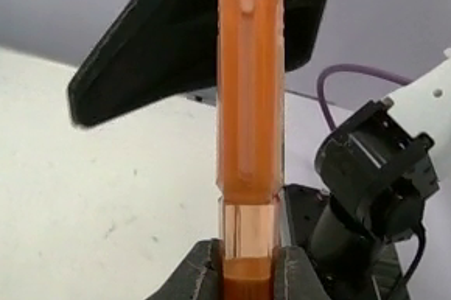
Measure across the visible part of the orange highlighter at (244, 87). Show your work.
Real span ≈ 1.2 cm
Edge pixels: (218, 87), (282, 87)
Span in pixels = 282 - 218 = 64 px
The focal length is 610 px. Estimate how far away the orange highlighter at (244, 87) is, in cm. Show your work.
Distance from the camera = focal length * real span / span in pixels = 610 * 1.2 / 64 = 11.4 cm
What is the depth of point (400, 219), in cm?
45.2
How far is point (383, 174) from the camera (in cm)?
43.3
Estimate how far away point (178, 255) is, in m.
0.49
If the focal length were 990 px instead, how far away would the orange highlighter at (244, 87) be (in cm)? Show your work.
Distance from the camera = focal length * real span / span in pixels = 990 * 1.2 / 64 = 18.6 cm
